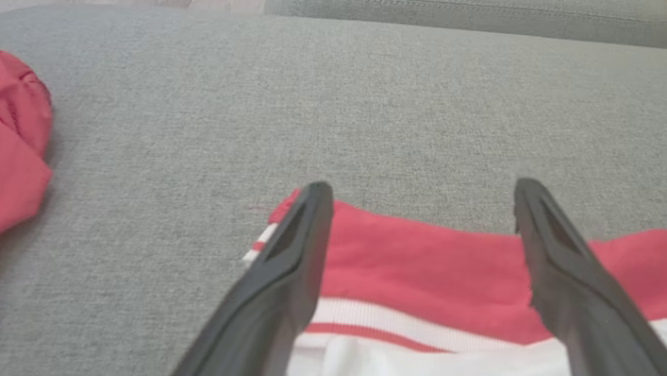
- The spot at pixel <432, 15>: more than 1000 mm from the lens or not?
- no
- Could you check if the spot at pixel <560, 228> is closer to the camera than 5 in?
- yes
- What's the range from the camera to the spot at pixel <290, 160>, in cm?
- 23.5 cm
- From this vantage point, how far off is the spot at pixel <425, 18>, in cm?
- 51.6 cm
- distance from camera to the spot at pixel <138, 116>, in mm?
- 262 mm
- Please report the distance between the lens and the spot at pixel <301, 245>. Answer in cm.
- 8.7 cm
